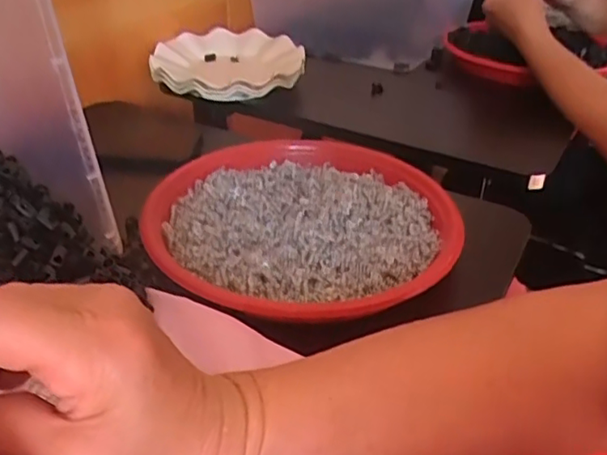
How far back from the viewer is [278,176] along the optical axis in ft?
1.78

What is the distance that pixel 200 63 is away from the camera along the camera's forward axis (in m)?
0.78

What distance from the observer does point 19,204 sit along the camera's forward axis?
1.389 feet

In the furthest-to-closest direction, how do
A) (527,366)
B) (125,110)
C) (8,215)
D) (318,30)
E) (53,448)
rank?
(318,30) > (125,110) > (8,215) > (527,366) > (53,448)

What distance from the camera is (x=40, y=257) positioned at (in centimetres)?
40.7

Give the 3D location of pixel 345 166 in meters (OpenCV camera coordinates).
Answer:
(0.039, -0.057, 0.569)

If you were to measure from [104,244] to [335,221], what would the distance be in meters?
0.17

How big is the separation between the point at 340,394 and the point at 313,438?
0.02 m

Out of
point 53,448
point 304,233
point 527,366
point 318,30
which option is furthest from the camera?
point 318,30

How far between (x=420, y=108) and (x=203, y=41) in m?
0.29

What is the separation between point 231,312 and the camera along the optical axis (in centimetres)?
38.8

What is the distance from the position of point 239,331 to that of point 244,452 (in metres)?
0.14

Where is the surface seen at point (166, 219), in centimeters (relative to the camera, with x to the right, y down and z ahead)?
(-10.6, -0.6, 47.5)

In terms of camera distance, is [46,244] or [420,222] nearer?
[46,244]

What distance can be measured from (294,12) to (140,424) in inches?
29.75

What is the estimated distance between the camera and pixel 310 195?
1.727ft

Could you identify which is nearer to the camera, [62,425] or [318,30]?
[62,425]

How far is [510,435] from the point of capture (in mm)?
285

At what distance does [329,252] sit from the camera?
443mm

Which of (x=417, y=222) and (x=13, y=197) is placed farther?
(x=417, y=222)

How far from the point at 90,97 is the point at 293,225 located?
1.394 ft

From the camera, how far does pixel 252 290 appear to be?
0.41 metres

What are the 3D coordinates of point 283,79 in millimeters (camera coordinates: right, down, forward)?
(-22, -167, 695)
